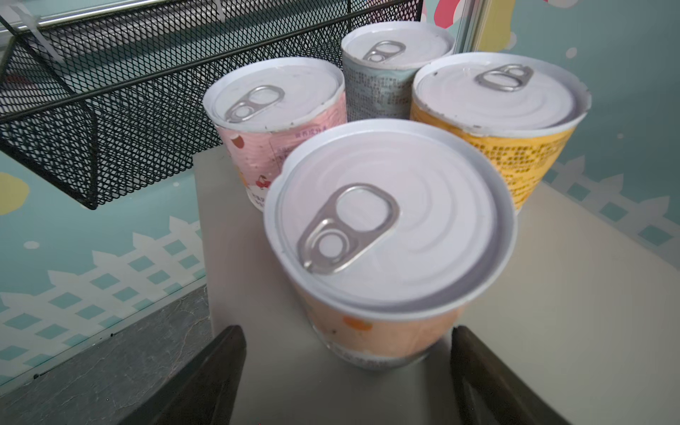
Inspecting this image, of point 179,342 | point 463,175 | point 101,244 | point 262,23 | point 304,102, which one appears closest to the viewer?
point 463,175

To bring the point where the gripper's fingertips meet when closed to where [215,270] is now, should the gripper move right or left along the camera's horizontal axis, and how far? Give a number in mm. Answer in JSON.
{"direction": "left", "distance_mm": 71}

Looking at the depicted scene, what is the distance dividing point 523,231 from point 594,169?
0.488m

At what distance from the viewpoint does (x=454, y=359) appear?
91mm

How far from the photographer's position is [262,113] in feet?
0.385

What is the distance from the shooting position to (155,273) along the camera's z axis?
0.480 meters

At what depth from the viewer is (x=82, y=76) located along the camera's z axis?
258 mm

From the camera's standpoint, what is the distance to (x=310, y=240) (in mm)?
69

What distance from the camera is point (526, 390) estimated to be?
0.211 feet

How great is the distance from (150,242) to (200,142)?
1.107 feet

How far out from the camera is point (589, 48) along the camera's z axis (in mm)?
388

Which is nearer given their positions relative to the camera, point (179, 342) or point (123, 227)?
point (123, 227)

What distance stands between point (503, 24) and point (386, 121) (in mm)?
573

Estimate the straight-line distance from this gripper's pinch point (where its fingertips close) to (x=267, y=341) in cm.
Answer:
3.7

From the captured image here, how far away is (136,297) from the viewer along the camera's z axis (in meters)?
0.489

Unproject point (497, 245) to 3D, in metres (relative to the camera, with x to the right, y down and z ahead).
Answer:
(0.040, 0.010, 0.062)

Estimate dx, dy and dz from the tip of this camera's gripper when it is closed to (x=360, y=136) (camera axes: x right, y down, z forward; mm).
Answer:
(7, -78, 6)

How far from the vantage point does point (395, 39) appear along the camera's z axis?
167 mm

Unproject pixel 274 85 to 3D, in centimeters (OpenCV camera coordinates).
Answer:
(-4.0, -6.3, 13.4)

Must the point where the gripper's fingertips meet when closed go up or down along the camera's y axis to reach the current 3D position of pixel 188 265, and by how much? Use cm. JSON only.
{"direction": "down", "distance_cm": 7.1}

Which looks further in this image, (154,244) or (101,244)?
(154,244)

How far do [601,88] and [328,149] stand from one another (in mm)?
550

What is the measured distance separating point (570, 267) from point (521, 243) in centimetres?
2.2

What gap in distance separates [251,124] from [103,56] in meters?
0.286

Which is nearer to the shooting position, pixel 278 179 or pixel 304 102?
pixel 278 179

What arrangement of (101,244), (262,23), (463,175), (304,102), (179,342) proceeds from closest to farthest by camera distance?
(463,175)
(304,102)
(262,23)
(101,244)
(179,342)

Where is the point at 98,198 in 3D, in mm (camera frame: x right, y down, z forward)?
(-215, -5, 207)
